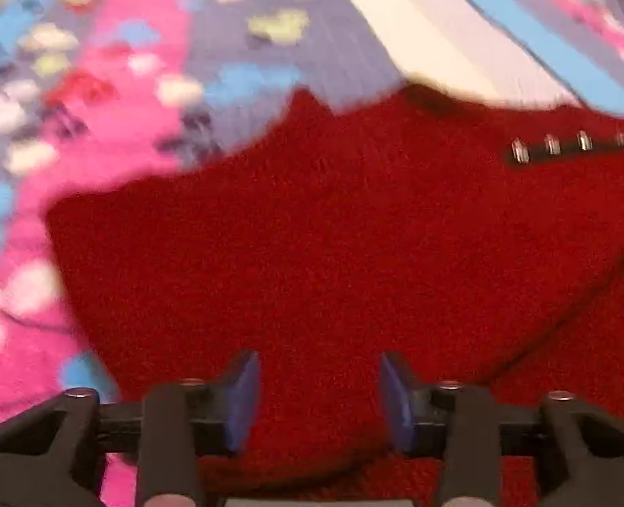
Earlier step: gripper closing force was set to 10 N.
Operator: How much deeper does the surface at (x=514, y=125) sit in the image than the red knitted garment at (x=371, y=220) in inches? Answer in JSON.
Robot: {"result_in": 3.4}
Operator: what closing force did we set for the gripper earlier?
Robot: 10 N
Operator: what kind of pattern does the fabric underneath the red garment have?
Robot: multicolored stripes with blotchy spots
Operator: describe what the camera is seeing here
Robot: A dark red garment lies on a colorful patterned fabric, with a dark strip holding shiny bits at the upper right and two black gripper fingers at the bottom.
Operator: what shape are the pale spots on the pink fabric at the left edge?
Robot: roughly round blobs
